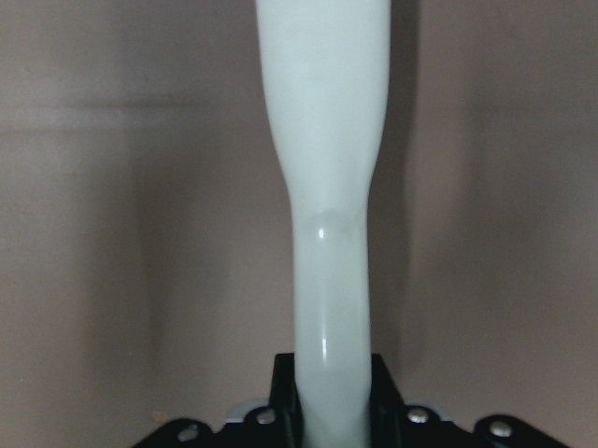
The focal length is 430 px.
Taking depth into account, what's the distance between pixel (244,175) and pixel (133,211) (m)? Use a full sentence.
The distance of pixel (244,175) from pixel (133,211) is about 0.053 m.
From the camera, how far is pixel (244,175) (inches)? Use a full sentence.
From the viewpoint of this photo, pixel (244,175) is 7.6 in away.
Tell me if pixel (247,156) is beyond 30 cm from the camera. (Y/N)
N
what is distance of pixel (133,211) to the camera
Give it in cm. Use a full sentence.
Pixel (133,211) lies at roughly 19.7 cm from the camera.
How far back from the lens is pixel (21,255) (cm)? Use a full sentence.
Pixel (21,255) sits 20.2 cm from the camera.
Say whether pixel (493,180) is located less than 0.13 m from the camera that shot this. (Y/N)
N
